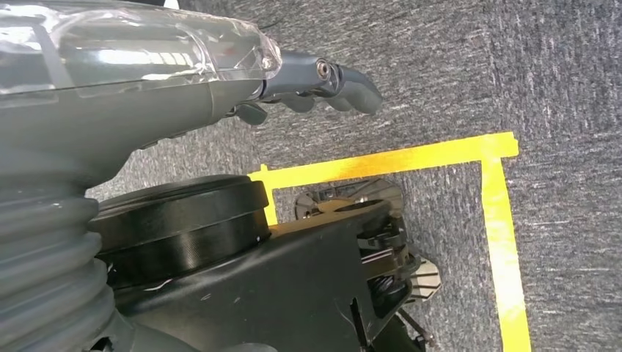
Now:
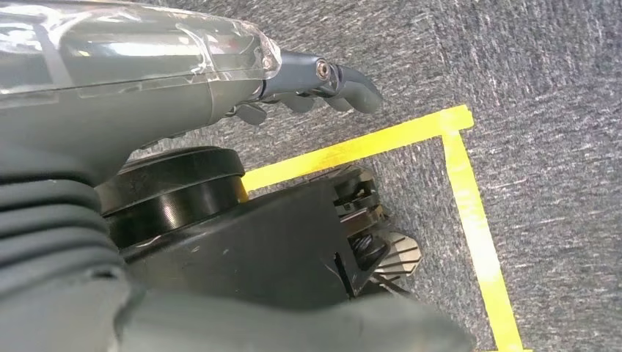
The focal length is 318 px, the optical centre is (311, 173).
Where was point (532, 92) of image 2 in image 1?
[591, 128]
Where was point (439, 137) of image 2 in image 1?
[478, 162]
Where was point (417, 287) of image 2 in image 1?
[432, 313]
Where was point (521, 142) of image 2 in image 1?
[569, 180]
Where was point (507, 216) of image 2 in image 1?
[542, 257]
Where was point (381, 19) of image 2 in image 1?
[433, 31]
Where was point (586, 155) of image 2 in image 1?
out of view
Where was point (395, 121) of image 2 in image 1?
[433, 139]
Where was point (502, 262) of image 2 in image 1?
[528, 305]
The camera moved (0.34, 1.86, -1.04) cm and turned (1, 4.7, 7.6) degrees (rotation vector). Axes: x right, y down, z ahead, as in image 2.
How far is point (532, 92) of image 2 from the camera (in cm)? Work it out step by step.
Same point in image 1: (591, 128)
Lens distortion: small
With the camera's turn undone = (591, 128) rotated by (-1, -4.7, -7.6) degrees = (540, 104)
Parallax in y = 104 − 92 = 12 px
Pixels from centre = 104 − 173 = -69 px
Depth = (focal length × move down − pixels from centre × move ahead) ÷ parallax = (318 × 1.86 − (-69) × (-1.04)) ÷ 12 = (591.48 − 71.76) ÷ 12 = 519.72 ÷ 12 = 43.3 cm
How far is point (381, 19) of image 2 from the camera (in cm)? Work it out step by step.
Same point in image 1: (433, 31)
Lens distortion: small
With the camera's turn undone = (433, 31) rotated by (-1, -4.7, -7.6) degrees = (385, 28)
Parallax in y = 28 − 19 = 9 px, too small to triangulate
Depth by eye ≈ 46.9 cm
